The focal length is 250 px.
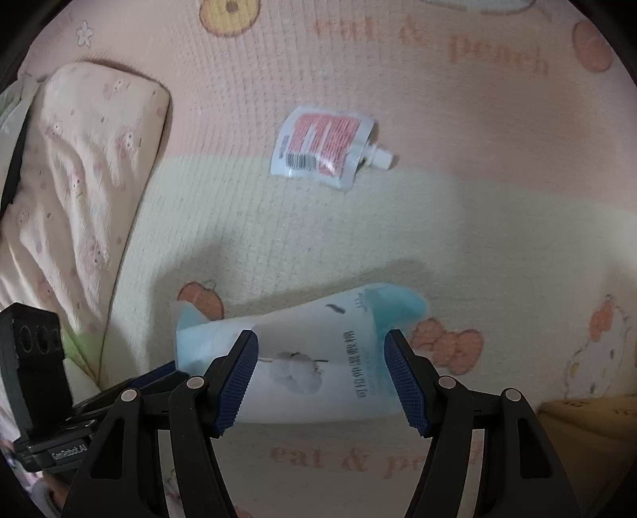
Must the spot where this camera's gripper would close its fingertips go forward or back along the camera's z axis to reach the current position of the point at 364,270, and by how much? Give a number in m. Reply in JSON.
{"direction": "forward", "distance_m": 0.024}

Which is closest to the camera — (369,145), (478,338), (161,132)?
(478,338)

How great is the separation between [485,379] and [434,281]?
7.6cm

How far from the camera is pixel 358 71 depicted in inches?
6.07

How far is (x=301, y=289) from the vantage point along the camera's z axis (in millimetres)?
160

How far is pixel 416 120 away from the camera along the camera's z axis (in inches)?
6.46

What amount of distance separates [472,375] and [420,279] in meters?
0.073

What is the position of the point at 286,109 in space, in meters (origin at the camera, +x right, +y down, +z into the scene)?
(-0.027, -0.142, 0.187)

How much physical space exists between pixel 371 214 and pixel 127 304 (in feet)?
0.810

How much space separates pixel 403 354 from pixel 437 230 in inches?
3.80

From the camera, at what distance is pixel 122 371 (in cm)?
18.2

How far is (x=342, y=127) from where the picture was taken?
16.8 cm

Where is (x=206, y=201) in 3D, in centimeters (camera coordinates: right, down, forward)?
(-9.9, -5.9, 19.9)

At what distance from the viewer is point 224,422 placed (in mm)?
64

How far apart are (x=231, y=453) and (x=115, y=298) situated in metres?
0.203

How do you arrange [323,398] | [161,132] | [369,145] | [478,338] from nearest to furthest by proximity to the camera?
[323,398] → [478,338] → [369,145] → [161,132]

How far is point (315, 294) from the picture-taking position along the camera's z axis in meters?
0.157

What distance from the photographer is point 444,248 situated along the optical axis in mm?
145

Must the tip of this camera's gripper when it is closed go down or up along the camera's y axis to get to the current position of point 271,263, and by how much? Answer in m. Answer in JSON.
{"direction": "up", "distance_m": 0.039}

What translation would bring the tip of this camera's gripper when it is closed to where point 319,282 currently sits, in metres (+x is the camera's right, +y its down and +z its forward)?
(0.001, -0.027, 0.029)

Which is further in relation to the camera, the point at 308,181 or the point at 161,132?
the point at 161,132

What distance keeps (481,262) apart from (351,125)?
13.9 cm

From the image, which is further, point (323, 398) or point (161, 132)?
point (161, 132)

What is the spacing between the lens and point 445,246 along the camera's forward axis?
145mm

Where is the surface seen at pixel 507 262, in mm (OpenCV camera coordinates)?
(133, -3, 132)

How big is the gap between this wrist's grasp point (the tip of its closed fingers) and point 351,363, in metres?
0.031

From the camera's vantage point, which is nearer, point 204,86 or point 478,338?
point 478,338
